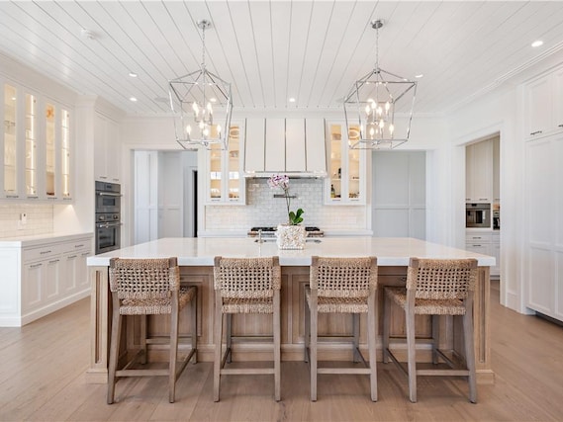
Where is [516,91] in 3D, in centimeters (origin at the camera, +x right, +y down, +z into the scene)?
(288, -146, 412)

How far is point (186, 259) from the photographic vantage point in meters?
2.34

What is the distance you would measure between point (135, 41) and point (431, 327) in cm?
368

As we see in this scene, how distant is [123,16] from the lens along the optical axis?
9.22 ft

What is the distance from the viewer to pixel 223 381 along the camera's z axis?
8.15 feet

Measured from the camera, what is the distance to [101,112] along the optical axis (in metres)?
5.13

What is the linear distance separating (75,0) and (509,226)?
508cm

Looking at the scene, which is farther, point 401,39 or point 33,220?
point 33,220

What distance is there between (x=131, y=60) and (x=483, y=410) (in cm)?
436

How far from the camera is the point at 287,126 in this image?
5.38m

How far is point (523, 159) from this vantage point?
4.01 m

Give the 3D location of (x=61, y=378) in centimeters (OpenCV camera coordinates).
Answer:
(-163, 124, 254)

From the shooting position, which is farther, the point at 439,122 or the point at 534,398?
the point at 439,122

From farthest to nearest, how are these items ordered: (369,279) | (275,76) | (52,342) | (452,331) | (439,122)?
(439,122) → (275,76) → (52,342) → (452,331) → (369,279)

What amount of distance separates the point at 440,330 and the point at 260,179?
3.76 m

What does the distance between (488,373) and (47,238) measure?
4.57 metres

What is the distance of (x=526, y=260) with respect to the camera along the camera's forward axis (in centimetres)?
397

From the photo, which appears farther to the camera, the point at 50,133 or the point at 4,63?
the point at 50,133

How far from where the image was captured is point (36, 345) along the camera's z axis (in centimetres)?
315

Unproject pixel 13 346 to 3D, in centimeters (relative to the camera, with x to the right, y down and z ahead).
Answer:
(-245, 124, 313)

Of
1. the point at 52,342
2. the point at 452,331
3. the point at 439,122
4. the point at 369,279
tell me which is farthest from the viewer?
the point at 439,122

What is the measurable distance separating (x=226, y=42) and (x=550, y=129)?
11.6 feet

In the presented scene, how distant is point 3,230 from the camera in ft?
13.4
